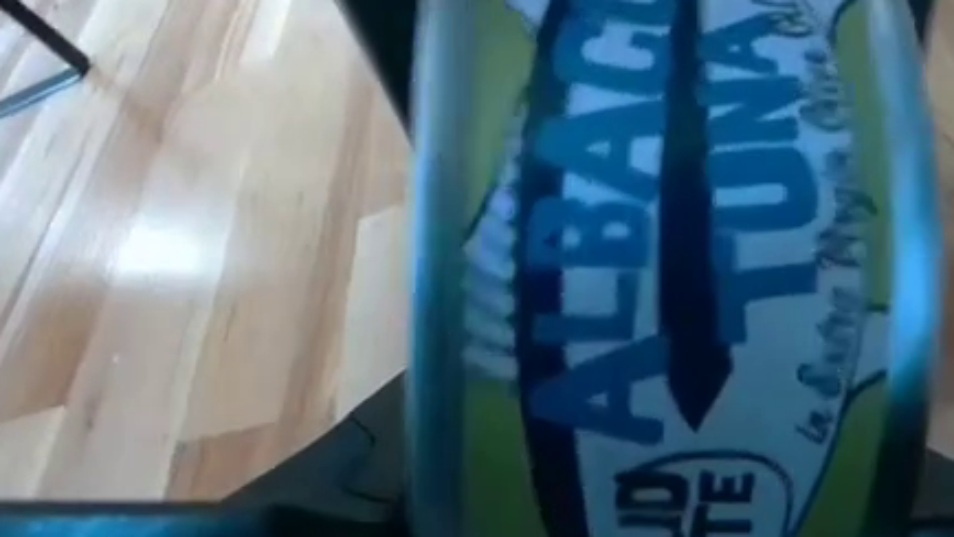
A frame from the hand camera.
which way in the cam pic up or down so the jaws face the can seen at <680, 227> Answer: up
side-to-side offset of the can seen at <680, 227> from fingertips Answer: right: 0.2 cm
